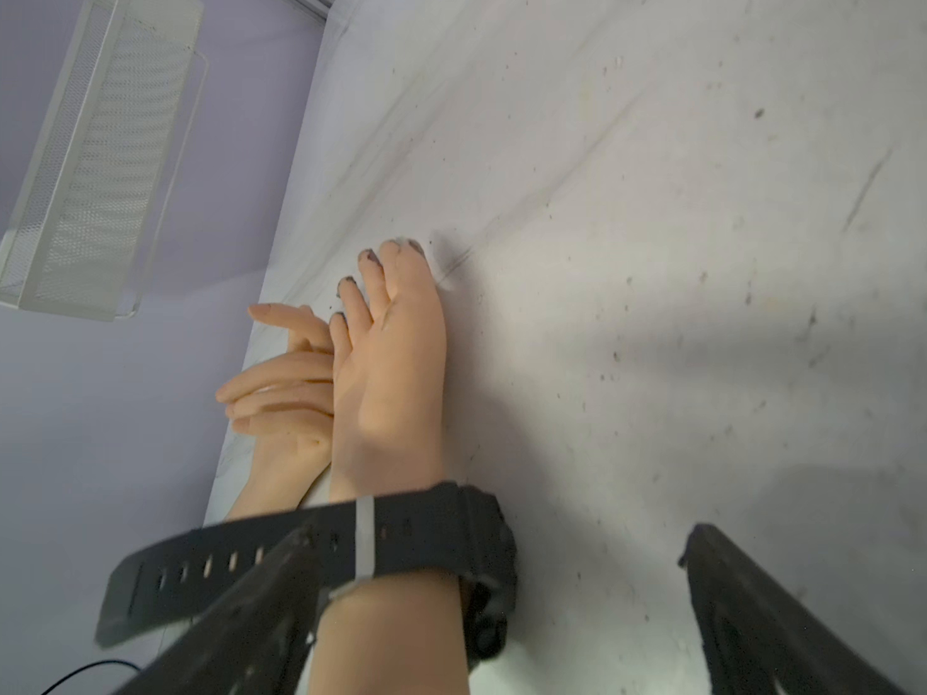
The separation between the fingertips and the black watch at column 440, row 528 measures 0.04 m.
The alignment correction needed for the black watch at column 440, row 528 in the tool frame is 0.02 m left and 0.03 m down.
